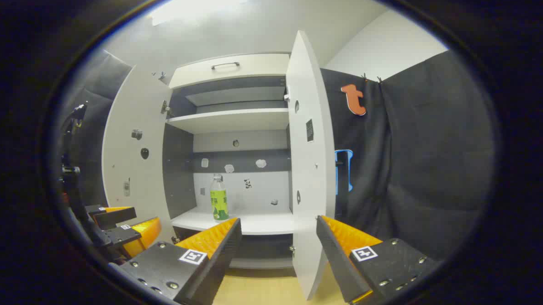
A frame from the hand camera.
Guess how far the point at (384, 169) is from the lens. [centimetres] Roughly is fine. Its depth is about 88 centimetres.
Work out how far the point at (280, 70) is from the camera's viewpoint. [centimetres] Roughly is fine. About 52 centimetres from the camera.
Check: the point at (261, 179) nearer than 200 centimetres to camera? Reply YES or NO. YES
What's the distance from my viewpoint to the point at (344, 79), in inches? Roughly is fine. Around 37 inches.
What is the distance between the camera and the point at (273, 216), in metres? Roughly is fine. Approximately 0.62 metres.
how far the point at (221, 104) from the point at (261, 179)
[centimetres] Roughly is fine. Around 55 centimetres, point to point.
